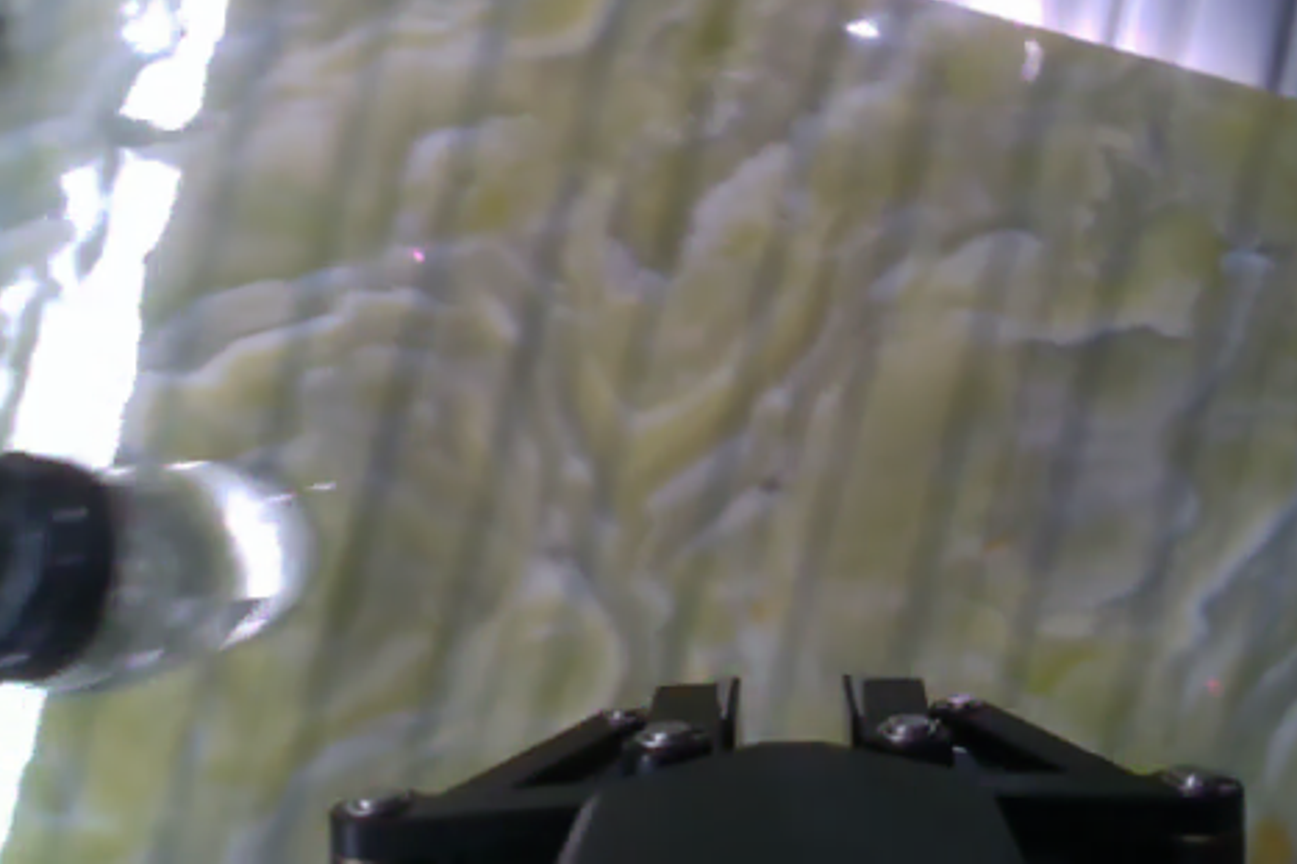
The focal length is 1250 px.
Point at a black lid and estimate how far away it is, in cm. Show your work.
Pixel: (15, 529)
Edges: (15, 454), (15, 679)
Size in pixels = 679 - 454 = 225 px
True size ≈ 6.0 cm
Depth = focal length · true size / size in pixels = 1250 · 6.0 / 225 = 33.3 cm
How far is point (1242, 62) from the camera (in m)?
0.458
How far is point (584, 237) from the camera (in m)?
0.455
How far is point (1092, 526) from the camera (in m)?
0.452
